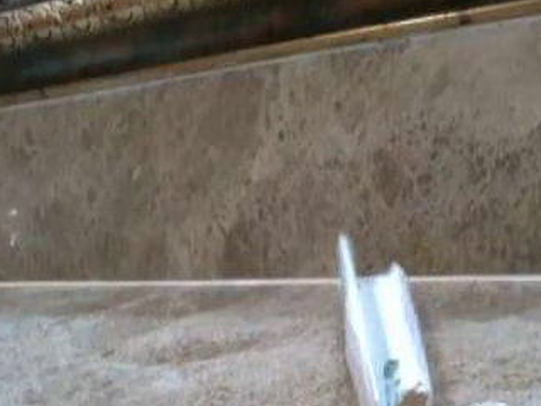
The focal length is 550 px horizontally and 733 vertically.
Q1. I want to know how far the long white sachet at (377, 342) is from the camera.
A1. about 9.6 in

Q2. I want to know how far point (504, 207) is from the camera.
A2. about 13.2 in

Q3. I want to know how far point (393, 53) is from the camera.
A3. about 13.9 in

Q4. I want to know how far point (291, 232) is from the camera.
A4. about 16.2 in

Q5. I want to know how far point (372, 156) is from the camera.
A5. about 14.6 in

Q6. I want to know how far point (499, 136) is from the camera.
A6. about 13.0 in

